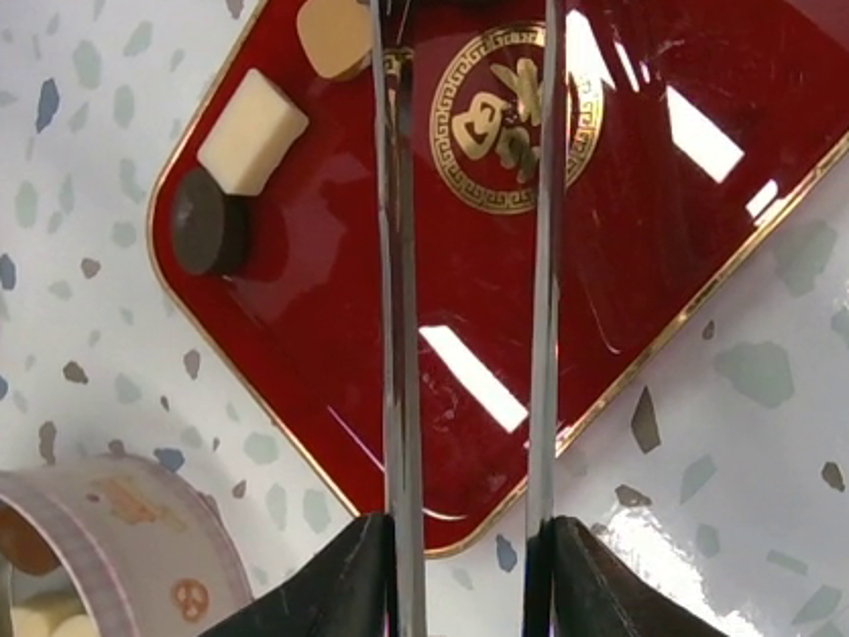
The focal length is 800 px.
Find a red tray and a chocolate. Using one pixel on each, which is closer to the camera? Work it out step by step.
Red tray: at (733, 62), depth ≈ 20.8 cm
Chocolate: at (208, 218), depth ≈ 26.7 cm
Compare the depths: 20.8 < 26.7
Closer: red tray
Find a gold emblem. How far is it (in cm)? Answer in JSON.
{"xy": [485, 133], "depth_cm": 23.9}
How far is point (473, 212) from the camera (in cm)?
24.4
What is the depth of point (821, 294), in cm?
20.6
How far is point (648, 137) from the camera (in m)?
0.220
